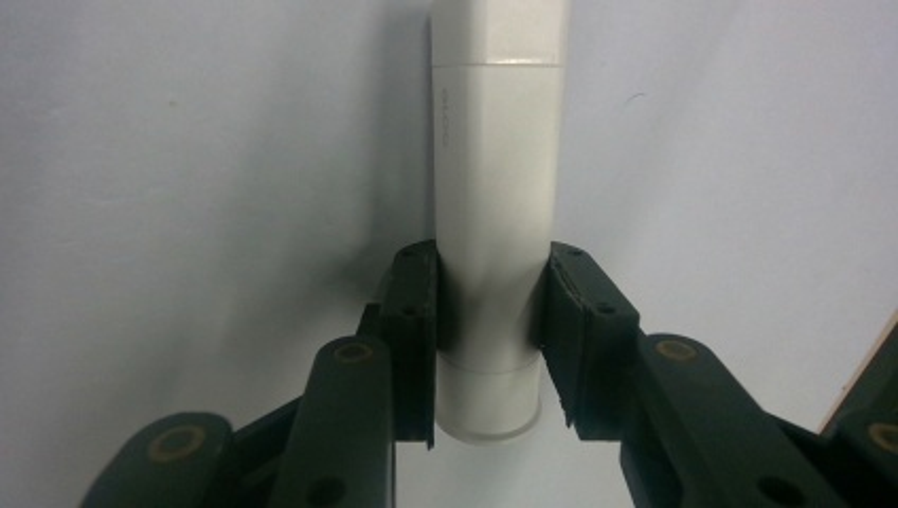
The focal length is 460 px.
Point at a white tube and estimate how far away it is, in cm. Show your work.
Position in the image: (492, 200)
Edges: (435, 222), (551, 222)
Span in pixels = 551 − 435 = 116 px
Physical span ≈ 2.1 cm
Depth = focal length × physical span / span in pixels = 460 × 2.1 / 116 = 8.3 cm
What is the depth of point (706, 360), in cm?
6.7
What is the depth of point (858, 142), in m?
0.162
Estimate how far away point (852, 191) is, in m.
0.173
